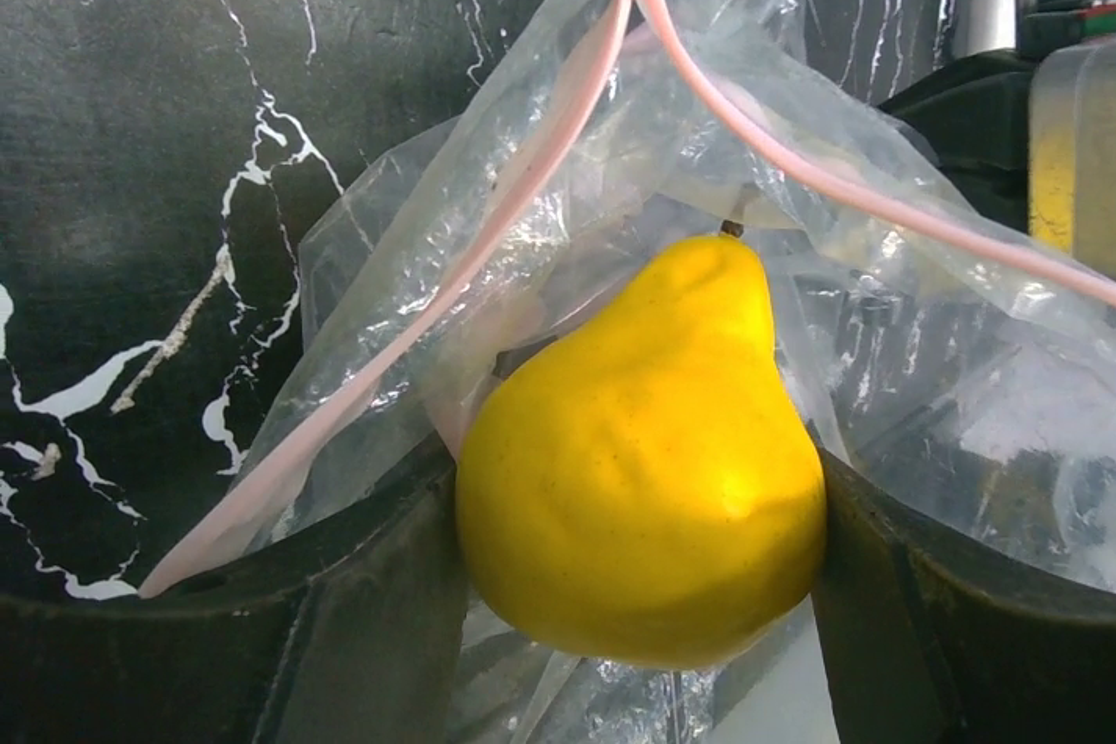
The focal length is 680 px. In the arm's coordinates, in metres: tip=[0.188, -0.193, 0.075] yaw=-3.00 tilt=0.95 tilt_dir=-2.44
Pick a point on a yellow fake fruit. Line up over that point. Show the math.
Yellow fake fruit: at (650, 431)
Spot straight below the gripper: (468, 376)
Offset right in the picture ≈ -0.024 m, after correcting for the viewing angle (in raw pixels, the point is right of the landing spot)
Offset up in the picture ≈ 0.025 m, after correcting for the viewing angle (in raw pixels, the point is below the landing spot)
Picture right, in the arm's axes = (cos(yaw), sin(yaw)) = (cos(-3.00), sin(-3.00)) = (-0.990, -0.141)
Picture up, in the arm's axes = (-sin(yaw), cos(yaw)) = (0.141, -0.990)
Move = offset right · picture right + offset up · picture up = -0.024 · (-0.990, -0.141) + 0.025 · (0.141, -0.990) = (0.027, -0.021) m
New position = tip + move = (0.188, -0.193) + (0.027, -0.021) = (0.215, -0.214) m
Length of the move = √(0.027² + (-0.021)²) = 0.034 m
Lined up to begin with (within 0.02 m)? 0.034 ≥ 0.02, so no
